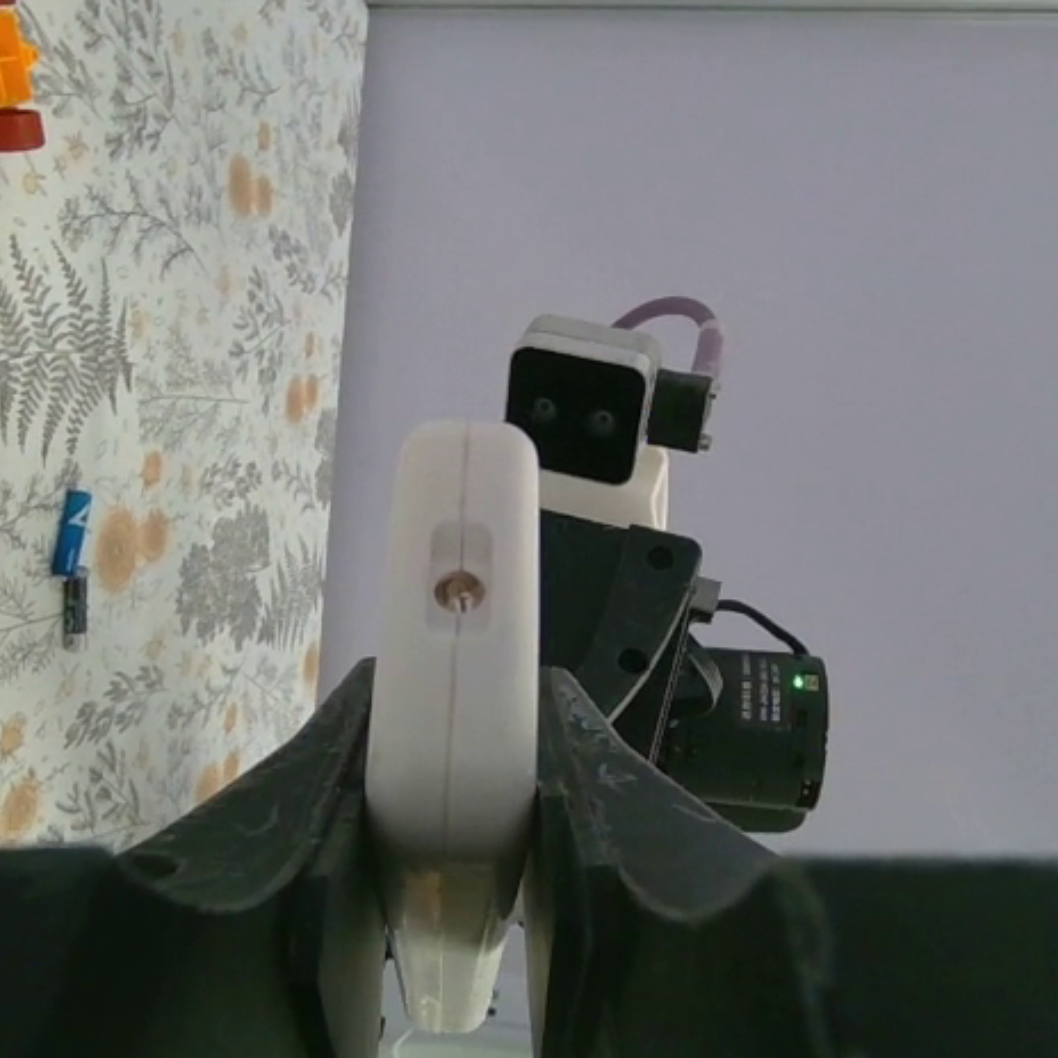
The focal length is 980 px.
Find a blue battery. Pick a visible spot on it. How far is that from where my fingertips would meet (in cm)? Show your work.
Where the fingertips would meet: at (469, 681), depth ≈ 14.9 cm
Blue battery: at (71, 530), depth ≈ 47.0 cm
Forward = object depth − fingertip depth = 47.0 − 14.9 = 32.1 cm
Right of the fingertips ≈ -19.6 cm
Down from the fingertips ≈ -3.2 cm
Straight-line distance = √(forward² + right² + down²) = √(32.1² + (-19.6)² + (-3.2)²) = 37.7 cm
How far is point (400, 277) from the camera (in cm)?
89.4
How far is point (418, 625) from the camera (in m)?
0.102
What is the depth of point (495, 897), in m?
0.106
